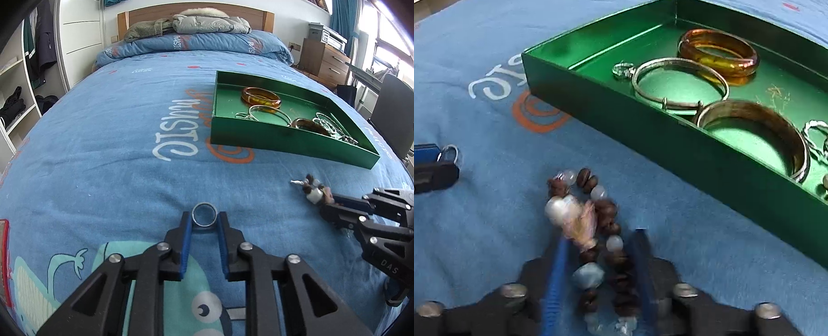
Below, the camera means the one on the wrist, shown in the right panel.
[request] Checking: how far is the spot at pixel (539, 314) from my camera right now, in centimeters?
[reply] I'd estimate 6.8 cm.
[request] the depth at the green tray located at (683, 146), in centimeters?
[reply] I'd say 12.9 cm.
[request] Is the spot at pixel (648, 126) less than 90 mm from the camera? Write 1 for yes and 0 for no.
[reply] 0
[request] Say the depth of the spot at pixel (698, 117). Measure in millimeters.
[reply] It's roughly 160 mm from the lens.
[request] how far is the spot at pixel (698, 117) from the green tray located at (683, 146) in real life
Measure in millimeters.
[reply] About 40 mm apart.
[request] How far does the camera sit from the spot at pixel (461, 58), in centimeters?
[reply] The camera is 25.7 cm from the spot at pixel (461, 58).
